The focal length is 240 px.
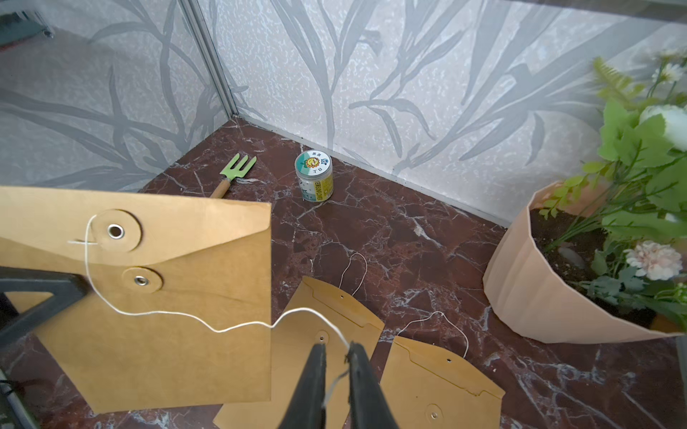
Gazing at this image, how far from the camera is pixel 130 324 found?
0.610ft

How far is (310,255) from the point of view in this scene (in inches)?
20.14

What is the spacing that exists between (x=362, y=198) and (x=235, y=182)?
33.4cm

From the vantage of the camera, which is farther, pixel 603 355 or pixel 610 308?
pixel 603 355

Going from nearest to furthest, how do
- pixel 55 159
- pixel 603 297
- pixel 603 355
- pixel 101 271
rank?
pixel 101 271, pixel 603 297, pixel 603 355, pixel 55 159

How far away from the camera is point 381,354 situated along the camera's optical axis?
407 millimetres

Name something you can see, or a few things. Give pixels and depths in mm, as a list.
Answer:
- kraft file bag (166, 320): 187 mm

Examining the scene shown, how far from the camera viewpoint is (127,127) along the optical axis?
2.017 feet

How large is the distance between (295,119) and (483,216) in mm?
557

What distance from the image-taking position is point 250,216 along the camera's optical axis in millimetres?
146

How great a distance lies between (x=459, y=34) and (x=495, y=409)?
21.45 inches

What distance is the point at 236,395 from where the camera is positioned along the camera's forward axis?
250 mm

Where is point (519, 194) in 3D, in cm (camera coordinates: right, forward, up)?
(38.8, 50.9, 4.2)

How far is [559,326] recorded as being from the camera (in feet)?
1.042

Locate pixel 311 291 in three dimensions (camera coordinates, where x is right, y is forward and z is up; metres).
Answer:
(-0.046, 0.462, -0.135)

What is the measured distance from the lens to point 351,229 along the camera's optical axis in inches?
21.37

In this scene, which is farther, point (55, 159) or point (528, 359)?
point (55, 159)
